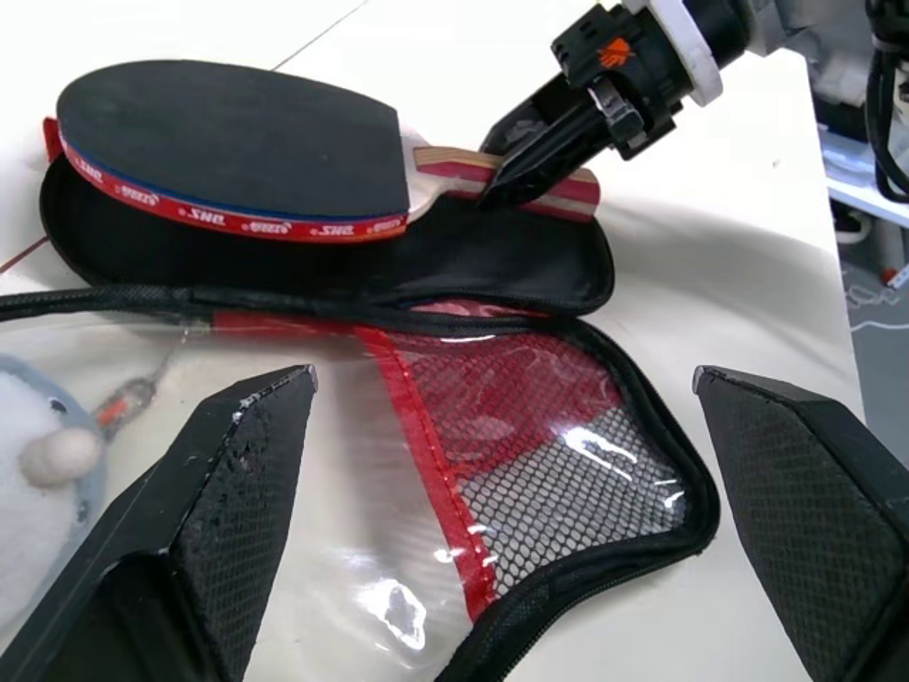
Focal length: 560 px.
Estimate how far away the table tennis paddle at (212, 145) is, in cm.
23.2
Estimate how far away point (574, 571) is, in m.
0.169
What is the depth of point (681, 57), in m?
0.227
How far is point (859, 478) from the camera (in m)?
0.062
